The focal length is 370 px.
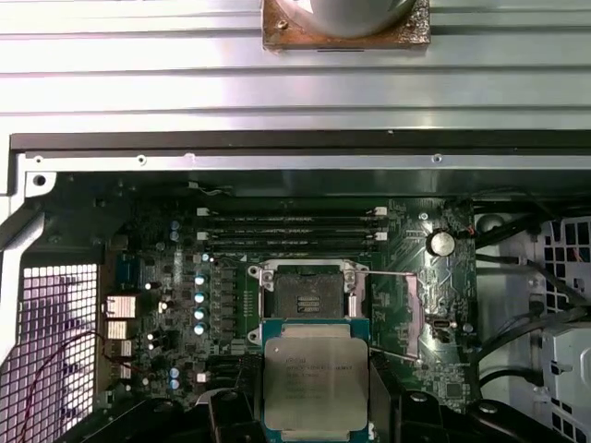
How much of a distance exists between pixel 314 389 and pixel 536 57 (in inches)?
14.48

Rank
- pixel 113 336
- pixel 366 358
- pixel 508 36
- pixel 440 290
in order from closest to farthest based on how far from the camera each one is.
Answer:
pixel 366 358, pixel 113 336, pixel 440 290, pixel 508 36

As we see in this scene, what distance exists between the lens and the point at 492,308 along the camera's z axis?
0.322m

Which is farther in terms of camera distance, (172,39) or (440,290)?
(172,39)

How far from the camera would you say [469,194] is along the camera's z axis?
29.6 centimetres

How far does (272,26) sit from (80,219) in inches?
9.69

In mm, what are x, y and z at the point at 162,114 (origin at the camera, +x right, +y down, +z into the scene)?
(-125, -105, 346)

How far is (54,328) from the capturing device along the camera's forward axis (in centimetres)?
23.1

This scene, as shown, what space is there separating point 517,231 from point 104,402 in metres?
0.371

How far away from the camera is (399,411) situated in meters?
0.105

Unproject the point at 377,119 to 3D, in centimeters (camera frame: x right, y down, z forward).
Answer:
(7.8, -9.9, 34.1)

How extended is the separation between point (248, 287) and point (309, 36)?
0.237 metres

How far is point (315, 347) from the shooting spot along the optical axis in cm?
15.0

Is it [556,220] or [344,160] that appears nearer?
[344,160]

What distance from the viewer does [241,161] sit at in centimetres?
17.0

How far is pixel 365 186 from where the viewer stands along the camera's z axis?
0.923 feet

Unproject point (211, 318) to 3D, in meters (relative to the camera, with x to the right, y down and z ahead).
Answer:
(-0.071, 0.080, 0.313)

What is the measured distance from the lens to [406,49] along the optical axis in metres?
0.345

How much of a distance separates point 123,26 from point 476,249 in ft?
1.291

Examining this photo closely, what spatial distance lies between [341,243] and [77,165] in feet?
0.674

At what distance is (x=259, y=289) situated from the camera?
0.313 metres

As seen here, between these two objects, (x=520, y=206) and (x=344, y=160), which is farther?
(x=520, y=206)

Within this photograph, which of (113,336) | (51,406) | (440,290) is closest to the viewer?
(51,406)
